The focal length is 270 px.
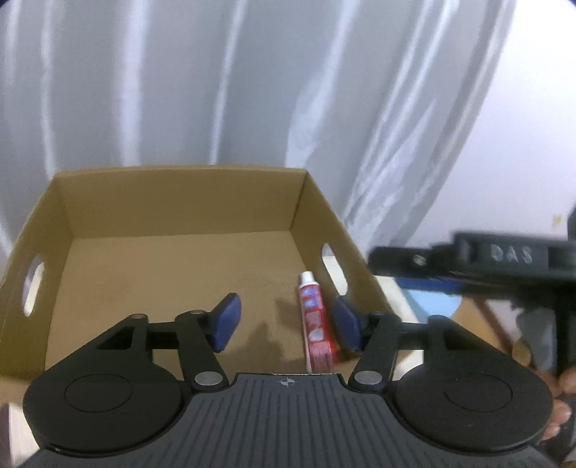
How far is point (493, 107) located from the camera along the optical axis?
23.56 inches

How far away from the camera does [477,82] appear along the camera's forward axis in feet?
1.757

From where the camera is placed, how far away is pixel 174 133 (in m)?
0.368

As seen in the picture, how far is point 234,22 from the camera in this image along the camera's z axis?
0.936 ft

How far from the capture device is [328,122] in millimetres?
448

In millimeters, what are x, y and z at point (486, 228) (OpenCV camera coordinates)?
(689, -52, 781)

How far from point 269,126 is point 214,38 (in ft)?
0.597

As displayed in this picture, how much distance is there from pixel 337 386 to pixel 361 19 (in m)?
0.509

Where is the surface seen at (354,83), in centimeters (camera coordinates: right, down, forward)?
(10.4, -28.7, 40.9)

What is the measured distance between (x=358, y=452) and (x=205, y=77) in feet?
1.439

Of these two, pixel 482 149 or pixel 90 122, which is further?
pixel 482 149

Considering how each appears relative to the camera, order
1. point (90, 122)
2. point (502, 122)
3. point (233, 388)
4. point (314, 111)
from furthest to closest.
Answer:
1. point (502, 122)
2. point (314, 111)
3. point (90, 122)
4. point (233, 388)

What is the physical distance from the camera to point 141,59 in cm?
26.5

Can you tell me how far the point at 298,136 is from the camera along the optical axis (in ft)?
1.475

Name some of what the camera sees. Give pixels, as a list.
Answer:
- open cardboard box (180, 205)

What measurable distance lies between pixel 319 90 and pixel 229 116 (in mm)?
159

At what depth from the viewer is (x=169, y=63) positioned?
0.953ft

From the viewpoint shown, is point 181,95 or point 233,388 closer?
point 233,388
